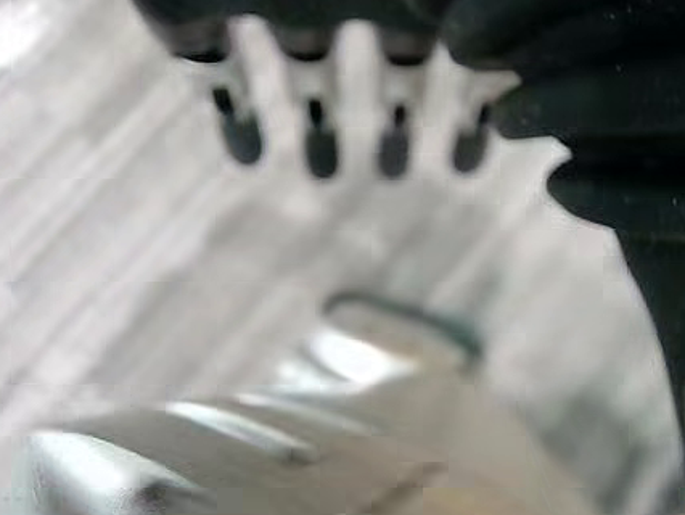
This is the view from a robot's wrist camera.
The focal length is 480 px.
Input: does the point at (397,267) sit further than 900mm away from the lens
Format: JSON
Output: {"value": false}
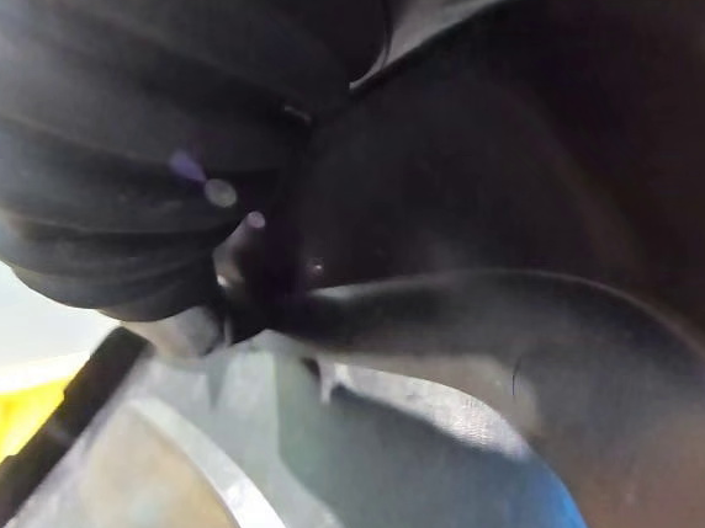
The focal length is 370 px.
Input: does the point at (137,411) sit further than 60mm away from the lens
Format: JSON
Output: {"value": true}
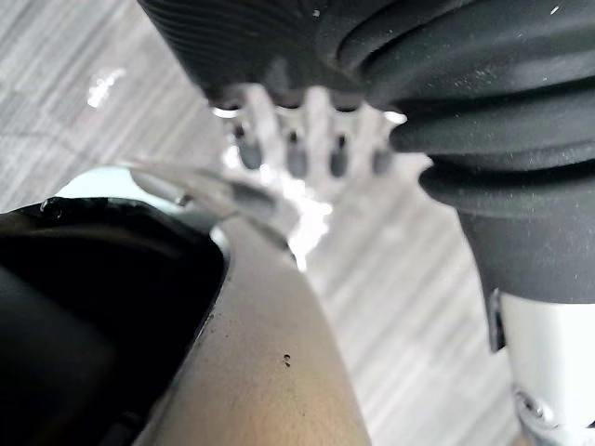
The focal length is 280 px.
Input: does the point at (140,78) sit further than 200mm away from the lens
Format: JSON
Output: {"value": true}
